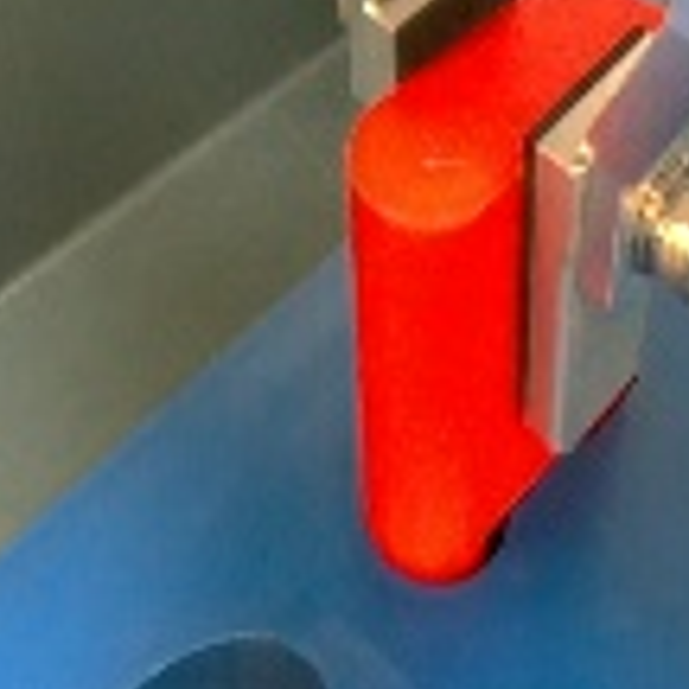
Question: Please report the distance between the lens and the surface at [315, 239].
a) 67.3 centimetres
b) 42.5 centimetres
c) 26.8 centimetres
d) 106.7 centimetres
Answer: c) 26.8 centimetres

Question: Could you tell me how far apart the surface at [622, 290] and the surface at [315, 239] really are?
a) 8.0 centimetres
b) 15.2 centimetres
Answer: b) 15.2 centimetres

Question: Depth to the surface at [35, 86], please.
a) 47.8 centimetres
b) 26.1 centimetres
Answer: b) 26.1 centimetres

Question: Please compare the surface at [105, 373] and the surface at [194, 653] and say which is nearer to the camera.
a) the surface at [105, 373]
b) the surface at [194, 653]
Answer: b) the surface at [194, 653]

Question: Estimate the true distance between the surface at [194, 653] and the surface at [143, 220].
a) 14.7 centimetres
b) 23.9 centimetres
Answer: a) 14.7 centimetres

